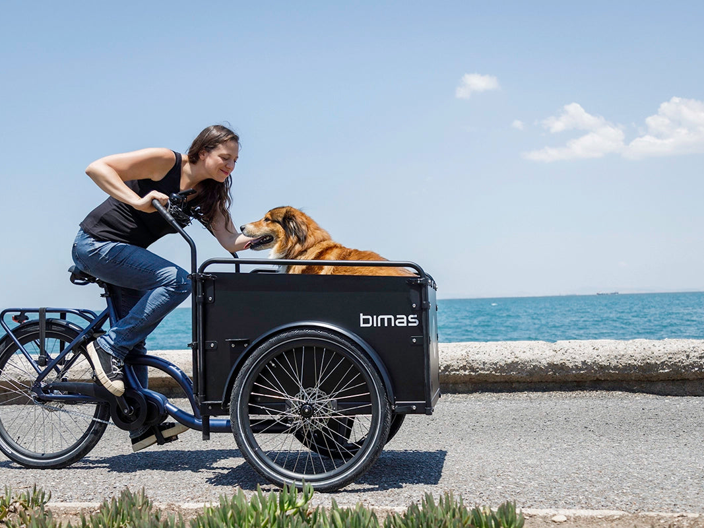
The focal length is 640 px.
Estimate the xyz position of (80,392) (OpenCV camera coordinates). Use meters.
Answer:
(-1.63, 0.77, 3.85)

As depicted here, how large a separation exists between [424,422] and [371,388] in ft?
7.26

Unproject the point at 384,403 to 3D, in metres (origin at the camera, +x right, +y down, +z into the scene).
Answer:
(0.16, 0.68, 3.15)

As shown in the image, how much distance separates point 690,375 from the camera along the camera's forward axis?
18.2 ft

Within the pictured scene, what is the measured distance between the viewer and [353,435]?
4.05 meters

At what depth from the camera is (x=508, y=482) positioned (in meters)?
3.27

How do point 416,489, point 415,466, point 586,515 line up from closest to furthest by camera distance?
point 586,515
point 416,489
point 415,466

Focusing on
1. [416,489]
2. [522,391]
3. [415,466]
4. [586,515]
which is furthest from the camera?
[522,391]

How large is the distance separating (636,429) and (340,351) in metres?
2.60

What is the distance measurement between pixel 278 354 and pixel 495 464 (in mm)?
1431

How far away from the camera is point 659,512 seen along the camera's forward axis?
102 inches

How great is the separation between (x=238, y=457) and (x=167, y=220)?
63.8 inches

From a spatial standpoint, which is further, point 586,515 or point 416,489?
point 416,489

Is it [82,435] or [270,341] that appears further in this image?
[82,435]

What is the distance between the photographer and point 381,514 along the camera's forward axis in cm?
262

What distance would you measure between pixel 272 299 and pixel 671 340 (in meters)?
4.18

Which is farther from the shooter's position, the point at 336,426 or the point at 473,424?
the point at 473,424

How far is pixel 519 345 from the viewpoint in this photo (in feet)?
19.5

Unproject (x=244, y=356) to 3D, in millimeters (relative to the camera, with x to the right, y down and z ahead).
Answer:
(-547, 471, 3265)

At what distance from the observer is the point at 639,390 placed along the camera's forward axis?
5.67 meters

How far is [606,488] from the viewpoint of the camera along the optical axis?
3090mm

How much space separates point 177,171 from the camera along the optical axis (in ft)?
12.6

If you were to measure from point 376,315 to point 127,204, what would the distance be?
1603 mm
